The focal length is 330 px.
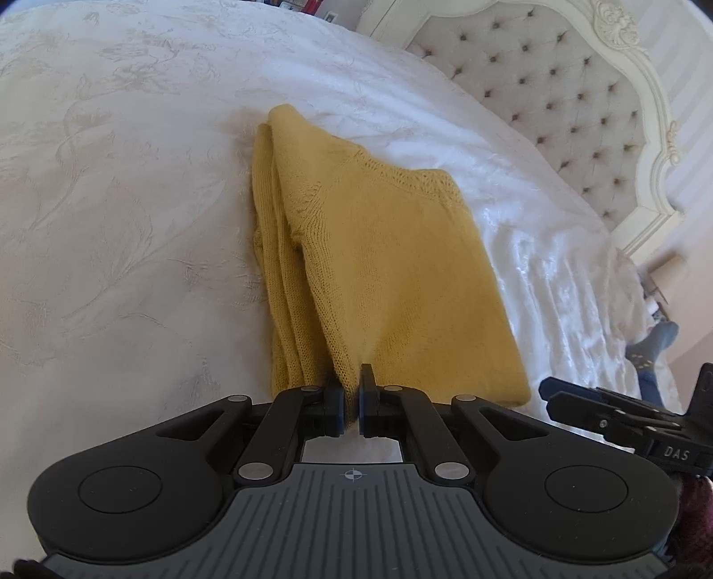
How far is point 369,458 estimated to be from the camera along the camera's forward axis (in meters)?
0.154

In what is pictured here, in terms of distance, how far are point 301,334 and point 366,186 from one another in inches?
5.89

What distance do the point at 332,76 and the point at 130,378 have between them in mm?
521

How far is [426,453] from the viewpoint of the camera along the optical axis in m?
0.066

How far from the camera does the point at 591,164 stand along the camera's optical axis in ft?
3.778

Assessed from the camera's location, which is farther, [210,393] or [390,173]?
[390,173]

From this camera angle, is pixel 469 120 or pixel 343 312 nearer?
pixel 343 312

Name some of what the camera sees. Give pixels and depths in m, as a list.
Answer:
- white bedspread [111, 200]: 0.146 m
- folded yellow knit sweater [392, 267]: 0.213 m
- tufted cream headboard [556, 89]: 1.036 m

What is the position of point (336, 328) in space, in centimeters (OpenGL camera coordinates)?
(-0.7, -1.3, -14.7)

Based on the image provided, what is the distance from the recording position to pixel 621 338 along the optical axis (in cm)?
57.3

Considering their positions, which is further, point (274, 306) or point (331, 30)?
point (331, 30)

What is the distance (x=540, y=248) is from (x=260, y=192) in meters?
0.527

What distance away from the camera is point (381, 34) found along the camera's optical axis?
119.4 centimetres

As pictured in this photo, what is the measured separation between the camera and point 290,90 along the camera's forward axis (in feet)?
1.128

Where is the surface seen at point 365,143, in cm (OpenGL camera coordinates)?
(1.4, 18.4, -36.3)

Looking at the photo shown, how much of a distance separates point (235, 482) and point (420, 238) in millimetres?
219

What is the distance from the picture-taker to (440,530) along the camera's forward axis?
44mm

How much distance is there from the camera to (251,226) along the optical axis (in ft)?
0.637
